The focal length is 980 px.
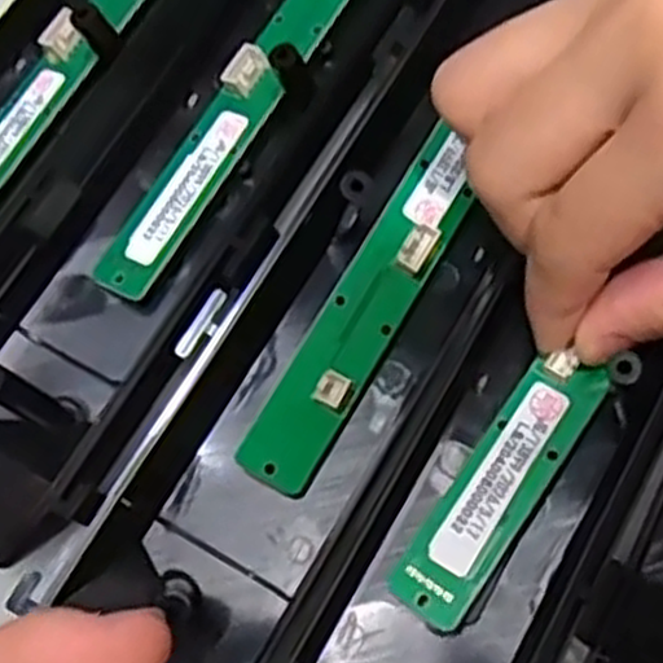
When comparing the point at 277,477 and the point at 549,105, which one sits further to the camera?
the point at 277,477

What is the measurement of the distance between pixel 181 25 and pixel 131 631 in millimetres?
183

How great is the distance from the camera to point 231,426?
25.6 centimetres

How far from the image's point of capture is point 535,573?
0.23 m

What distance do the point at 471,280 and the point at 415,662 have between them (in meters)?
0.10

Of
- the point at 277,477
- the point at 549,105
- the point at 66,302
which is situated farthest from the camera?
the point at 66,302

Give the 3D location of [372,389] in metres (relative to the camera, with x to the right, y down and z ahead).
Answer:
(0.011, 0.015, 0.255)

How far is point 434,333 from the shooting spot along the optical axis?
256 mm

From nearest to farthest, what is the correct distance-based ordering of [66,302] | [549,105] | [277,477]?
[549,105] < [277,477] < [66,302]

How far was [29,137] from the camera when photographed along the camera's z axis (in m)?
0.27

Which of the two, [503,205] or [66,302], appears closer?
[503,205]

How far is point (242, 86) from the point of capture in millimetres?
269

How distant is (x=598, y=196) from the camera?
19.0 cm

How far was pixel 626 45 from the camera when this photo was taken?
0.18m

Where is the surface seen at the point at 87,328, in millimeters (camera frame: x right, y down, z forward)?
(-65, -1, 266)

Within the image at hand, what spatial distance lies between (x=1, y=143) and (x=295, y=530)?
0.13 m

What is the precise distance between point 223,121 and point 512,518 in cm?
13.1

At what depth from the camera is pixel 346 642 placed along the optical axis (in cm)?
23.3

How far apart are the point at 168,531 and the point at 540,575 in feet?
0.30

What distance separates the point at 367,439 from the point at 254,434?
2.8 centimetres

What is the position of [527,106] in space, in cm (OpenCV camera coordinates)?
(4.1, -4.7, 20.1)

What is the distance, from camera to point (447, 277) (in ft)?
0.84

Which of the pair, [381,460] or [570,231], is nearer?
[570,231]
